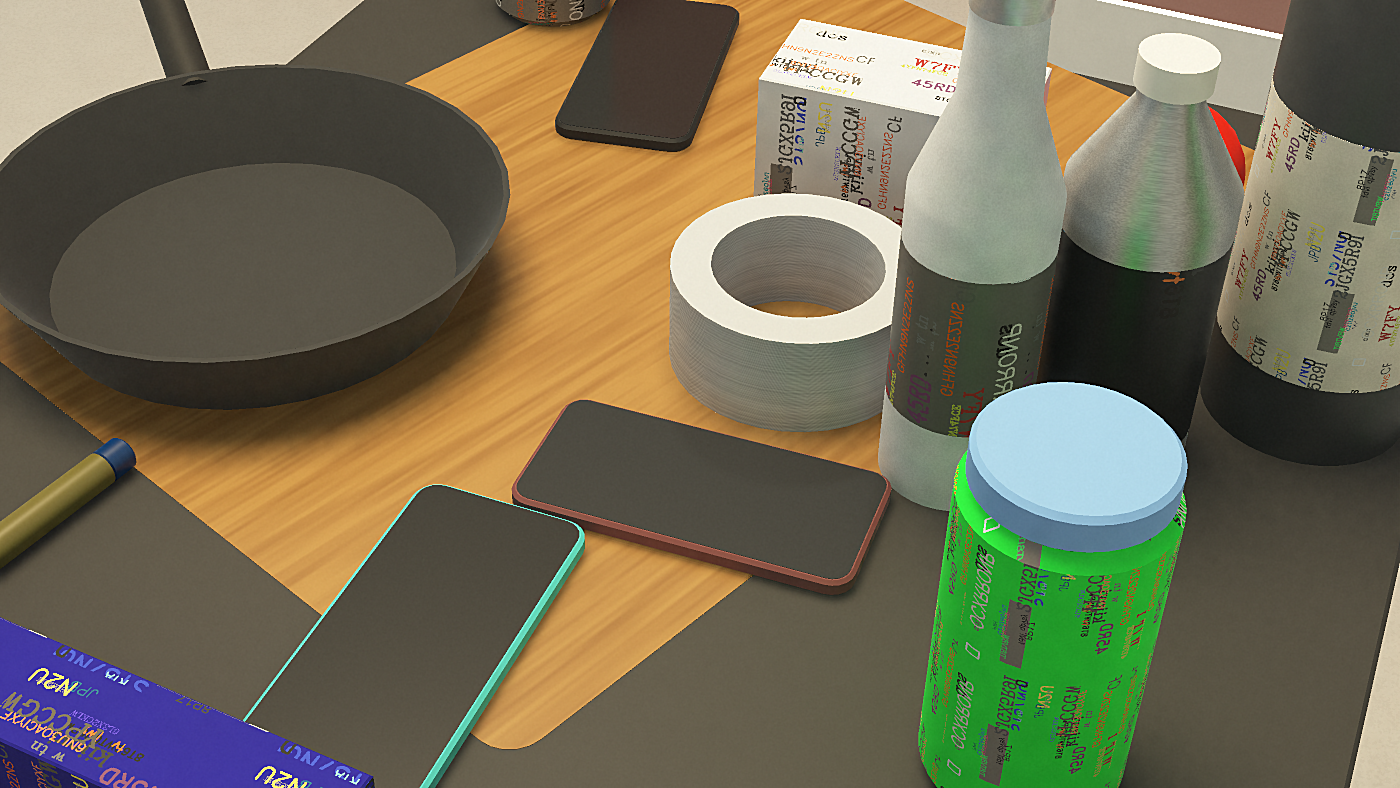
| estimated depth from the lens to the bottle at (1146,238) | 28.5 inches |
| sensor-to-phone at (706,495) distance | 30.8 inches |
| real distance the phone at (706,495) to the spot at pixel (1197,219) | 8.7 inches |
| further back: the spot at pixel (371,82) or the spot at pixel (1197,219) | the spot at pixel (371,82) |
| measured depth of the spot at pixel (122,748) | 25.1 inches |
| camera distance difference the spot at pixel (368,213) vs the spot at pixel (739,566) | 7.2 inches |
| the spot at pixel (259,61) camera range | 97.3 inches |
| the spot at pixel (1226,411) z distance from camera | 32.6 inches |
